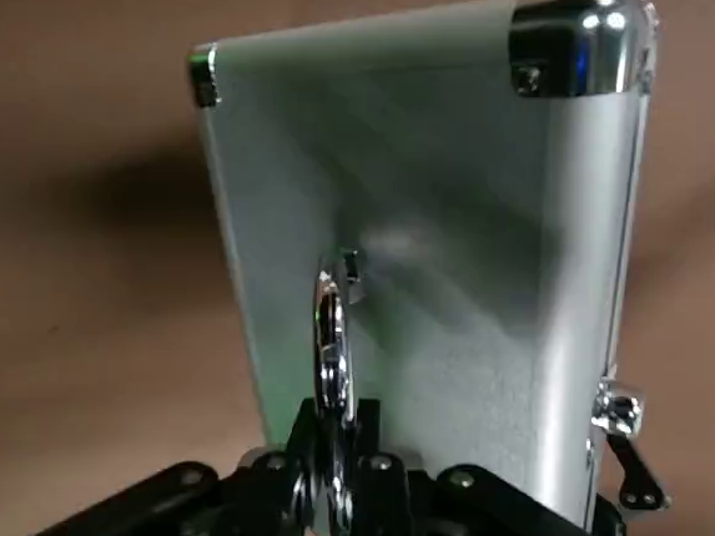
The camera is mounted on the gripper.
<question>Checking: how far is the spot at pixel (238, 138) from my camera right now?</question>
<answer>around 0.157 m</answer>
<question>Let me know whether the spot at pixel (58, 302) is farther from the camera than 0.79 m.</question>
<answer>no</answer>
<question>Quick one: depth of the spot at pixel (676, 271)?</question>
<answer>around 0.413 m</answer>
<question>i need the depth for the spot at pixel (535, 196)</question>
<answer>around 0.118 m</answer>
